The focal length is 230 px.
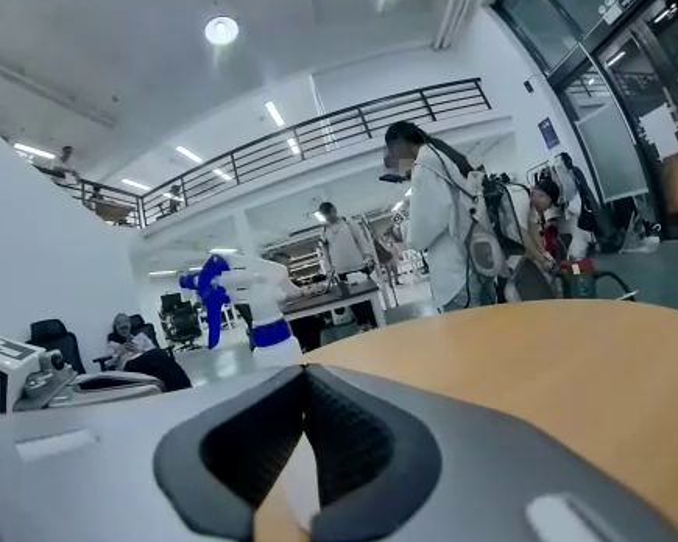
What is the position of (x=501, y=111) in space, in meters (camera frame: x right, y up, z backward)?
(2.435, 2.261, -2.696)

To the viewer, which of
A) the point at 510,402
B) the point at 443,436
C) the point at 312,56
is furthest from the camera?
the point at 312,56

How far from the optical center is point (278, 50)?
270.2 centimetres

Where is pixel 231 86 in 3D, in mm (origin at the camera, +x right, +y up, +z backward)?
(-1689, 3002, -2933)

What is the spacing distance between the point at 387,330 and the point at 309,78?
4.12 m

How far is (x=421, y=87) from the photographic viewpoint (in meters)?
2.96

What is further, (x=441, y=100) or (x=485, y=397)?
(x=441, y=100)

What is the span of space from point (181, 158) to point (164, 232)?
146.9 cm

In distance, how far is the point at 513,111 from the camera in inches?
100.58

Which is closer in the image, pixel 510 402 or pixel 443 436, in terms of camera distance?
pixel 443 436

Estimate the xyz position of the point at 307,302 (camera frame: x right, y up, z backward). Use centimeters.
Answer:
(-22.2, -23.2, -167.9)

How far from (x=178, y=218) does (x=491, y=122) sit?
5148 mm

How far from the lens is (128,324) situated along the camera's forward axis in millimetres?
1635

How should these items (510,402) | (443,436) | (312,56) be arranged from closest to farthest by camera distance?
(443,436), (510,402), (312,56)

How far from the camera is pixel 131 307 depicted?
1.88 m

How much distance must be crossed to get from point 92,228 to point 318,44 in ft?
13.09

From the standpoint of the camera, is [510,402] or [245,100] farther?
[245,100]

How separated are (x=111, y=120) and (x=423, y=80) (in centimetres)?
544.9

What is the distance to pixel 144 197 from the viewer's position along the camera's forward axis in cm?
355.3

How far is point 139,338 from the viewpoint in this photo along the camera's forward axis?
158.9 cm

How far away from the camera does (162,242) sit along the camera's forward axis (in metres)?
3.52

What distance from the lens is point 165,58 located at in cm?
218.8

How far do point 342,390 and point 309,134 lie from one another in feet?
12.61
